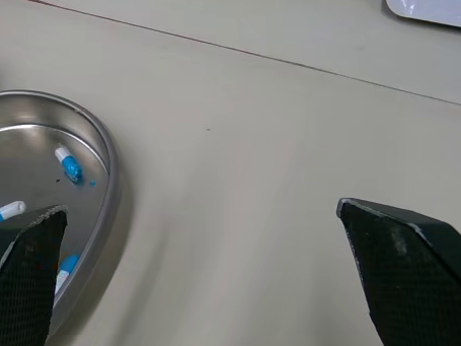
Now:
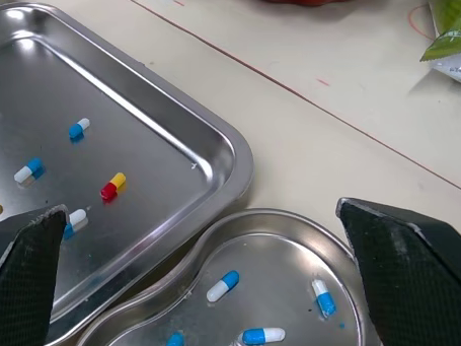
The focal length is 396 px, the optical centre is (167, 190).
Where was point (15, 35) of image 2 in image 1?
out of view
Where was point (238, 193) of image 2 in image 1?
out of view
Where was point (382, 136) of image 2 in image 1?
[125, 17]
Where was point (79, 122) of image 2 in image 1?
out of view
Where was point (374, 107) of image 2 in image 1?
out of view
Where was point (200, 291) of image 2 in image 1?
out of view
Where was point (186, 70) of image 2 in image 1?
out of view
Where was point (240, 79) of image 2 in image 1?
out of view
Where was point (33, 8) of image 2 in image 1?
out of view
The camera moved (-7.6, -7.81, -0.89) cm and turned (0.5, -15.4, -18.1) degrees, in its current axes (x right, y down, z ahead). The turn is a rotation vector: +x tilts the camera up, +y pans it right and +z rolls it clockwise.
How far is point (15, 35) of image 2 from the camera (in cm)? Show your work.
Same point in image 1: out of view, so can't triangulate
Estimated depth ≈ 38.5 cm
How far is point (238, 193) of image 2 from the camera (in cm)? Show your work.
Same point in image 1: out of view, so can't triangulate
Estimated depth ≈ 24.3 cm
